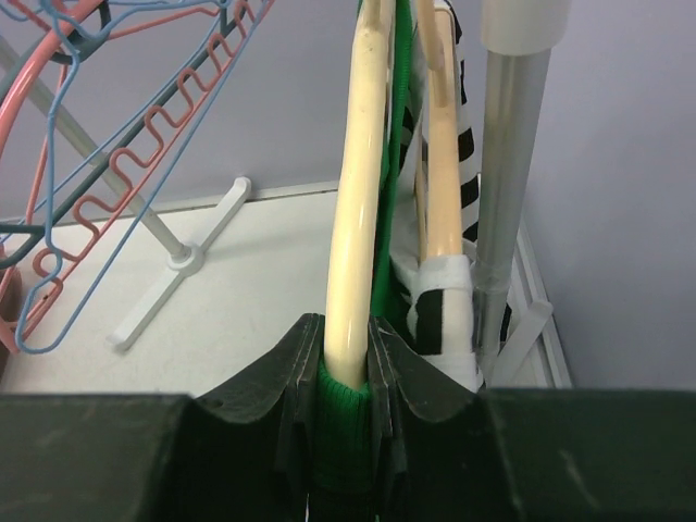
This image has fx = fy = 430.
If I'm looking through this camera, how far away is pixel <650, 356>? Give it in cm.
approx. 43.1cm
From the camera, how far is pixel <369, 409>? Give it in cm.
approx. 9.8cm
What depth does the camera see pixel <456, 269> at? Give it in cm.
approx. 14.6cm
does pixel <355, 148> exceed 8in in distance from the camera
no
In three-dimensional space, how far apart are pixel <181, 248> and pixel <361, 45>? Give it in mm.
approx. 633mm
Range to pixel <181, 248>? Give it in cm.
approx. 71.0cm
